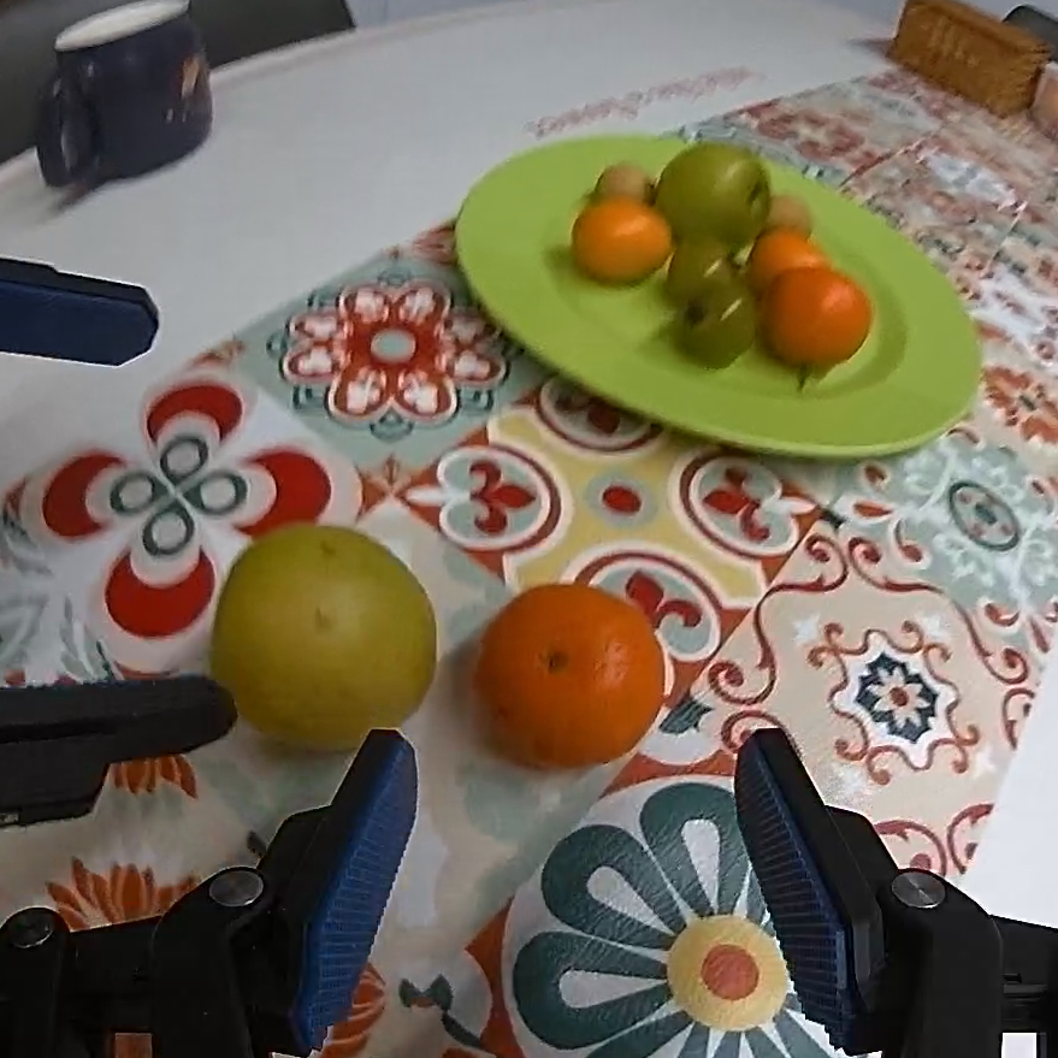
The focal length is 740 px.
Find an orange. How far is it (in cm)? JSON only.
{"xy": [567, 681], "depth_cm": 14.9}
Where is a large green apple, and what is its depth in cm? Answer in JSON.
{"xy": [715, 191], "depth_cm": 27.1}
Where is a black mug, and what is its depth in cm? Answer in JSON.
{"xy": [126, 100], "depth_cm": 27.1}
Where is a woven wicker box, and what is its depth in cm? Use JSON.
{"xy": [956, 46], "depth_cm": 60.1}
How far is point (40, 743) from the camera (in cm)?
7.5
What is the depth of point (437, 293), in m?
0.269
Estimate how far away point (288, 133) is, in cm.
34.9
